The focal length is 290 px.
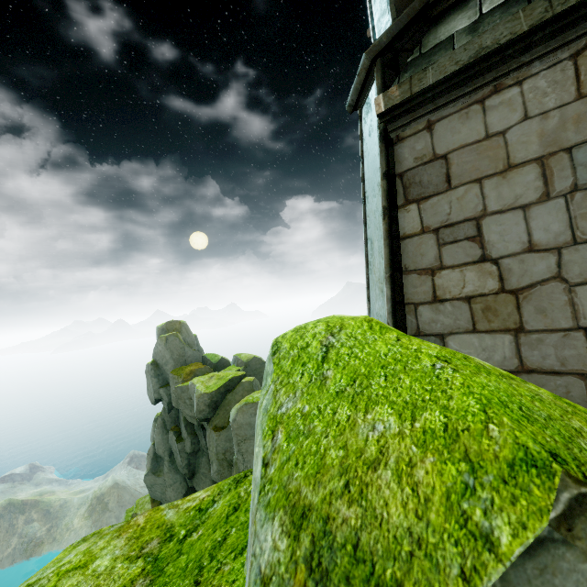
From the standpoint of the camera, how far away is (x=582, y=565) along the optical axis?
59 centimetres

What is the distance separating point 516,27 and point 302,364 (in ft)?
10.4

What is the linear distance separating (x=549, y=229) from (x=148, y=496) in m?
30.8

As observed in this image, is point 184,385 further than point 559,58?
Yes

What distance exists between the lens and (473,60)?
8.43 ft

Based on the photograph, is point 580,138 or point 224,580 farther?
point 580,138

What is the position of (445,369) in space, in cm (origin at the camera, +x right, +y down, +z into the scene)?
(55, 27, 106)

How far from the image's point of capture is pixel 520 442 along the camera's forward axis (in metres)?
0.73

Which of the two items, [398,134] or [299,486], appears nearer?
[299,486]

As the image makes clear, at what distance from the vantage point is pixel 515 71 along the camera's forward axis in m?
2.54

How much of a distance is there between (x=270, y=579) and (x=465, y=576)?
49 centimetres

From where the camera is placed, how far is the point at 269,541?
2.80ft

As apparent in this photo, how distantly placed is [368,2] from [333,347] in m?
4.96

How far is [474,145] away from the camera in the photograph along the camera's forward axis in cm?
277

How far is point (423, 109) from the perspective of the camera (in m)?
3.02

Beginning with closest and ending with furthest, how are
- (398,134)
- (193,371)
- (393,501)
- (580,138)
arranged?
(393,501) < (580,138) < (398,134) < (193,371)

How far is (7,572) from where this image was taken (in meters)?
40.3

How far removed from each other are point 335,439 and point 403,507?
0.29m

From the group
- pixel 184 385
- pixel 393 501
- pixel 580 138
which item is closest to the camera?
pixel 393 501

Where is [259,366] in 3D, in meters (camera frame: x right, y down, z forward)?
(-2.44, 5.16, 20.78)

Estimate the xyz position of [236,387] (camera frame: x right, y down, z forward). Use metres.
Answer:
(-3.38, 5.54, 17.30)

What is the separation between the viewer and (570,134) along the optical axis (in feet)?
7.64

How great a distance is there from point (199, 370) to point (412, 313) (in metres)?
20.1
